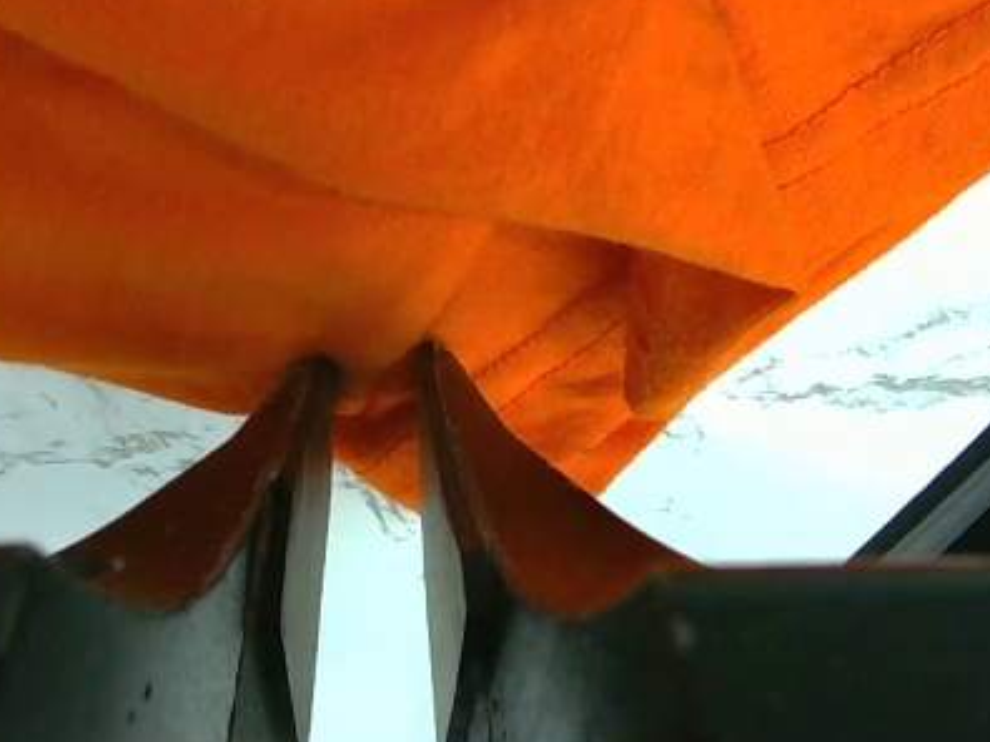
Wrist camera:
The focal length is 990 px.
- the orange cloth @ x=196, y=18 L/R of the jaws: Left
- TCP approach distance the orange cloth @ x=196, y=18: 0.8 cm
